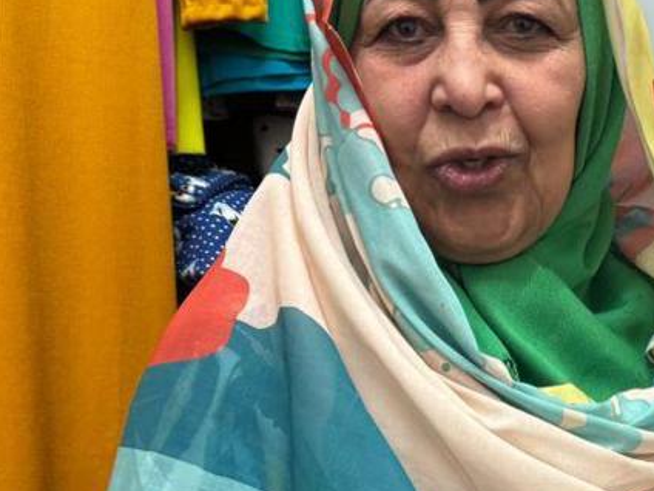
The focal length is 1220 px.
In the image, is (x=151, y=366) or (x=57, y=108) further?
(x=57, y=108)

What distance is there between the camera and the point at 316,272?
0.95 m

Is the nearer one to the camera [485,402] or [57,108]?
[485,402]

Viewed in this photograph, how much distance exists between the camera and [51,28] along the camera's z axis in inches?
50.8

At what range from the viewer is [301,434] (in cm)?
90

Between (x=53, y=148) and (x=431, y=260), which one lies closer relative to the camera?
(x=431, y=260)

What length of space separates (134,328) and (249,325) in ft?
1.31

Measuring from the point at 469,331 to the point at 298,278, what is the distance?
5.3 inches

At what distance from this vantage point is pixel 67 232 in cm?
129

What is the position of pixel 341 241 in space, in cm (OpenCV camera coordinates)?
(1, 0, 97)

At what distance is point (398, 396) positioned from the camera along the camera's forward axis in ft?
2.95

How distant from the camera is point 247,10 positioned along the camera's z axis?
1341 millimetres

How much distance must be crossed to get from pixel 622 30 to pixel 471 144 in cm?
17

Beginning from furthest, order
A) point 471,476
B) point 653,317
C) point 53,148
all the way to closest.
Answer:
point 53,148 > point 653,317 > point 471,476

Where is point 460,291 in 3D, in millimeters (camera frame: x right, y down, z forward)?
(110, 38, 1008)

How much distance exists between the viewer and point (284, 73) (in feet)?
4.54

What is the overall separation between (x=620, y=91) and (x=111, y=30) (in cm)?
54

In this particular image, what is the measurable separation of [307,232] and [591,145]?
0.26 m

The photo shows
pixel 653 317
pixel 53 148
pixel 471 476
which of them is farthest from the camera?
pixel 53 148

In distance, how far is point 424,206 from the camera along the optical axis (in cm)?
98

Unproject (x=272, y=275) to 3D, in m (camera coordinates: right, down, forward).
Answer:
(-0.04, 0.02, 0.96)

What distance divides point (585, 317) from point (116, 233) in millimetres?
525

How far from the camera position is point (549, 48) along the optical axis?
979 mm
